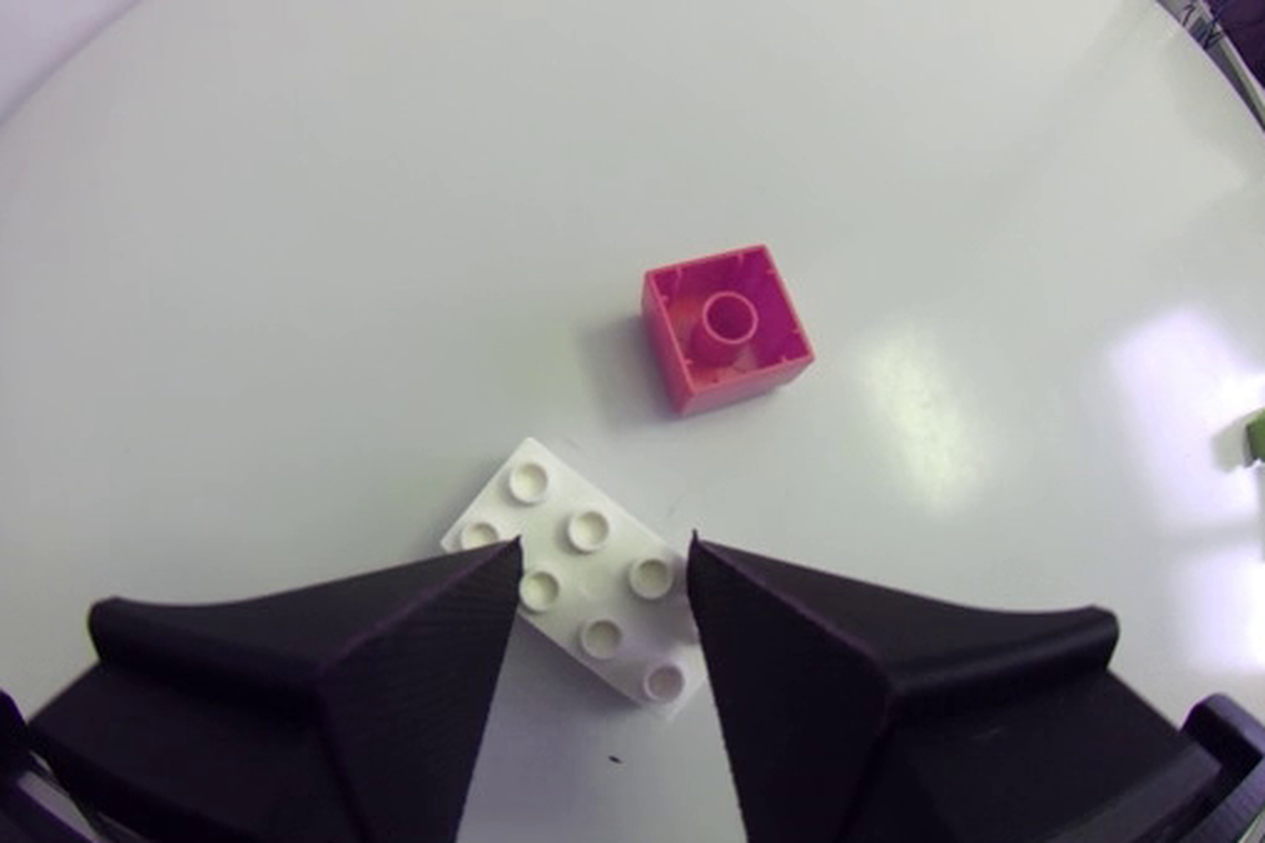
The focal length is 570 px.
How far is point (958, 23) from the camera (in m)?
0.18
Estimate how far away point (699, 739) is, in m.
0.12
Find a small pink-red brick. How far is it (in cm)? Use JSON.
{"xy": [724, 329], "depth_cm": 13.0}
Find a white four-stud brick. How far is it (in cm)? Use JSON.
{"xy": [582, 570], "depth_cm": 11.7}
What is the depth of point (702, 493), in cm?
13.4
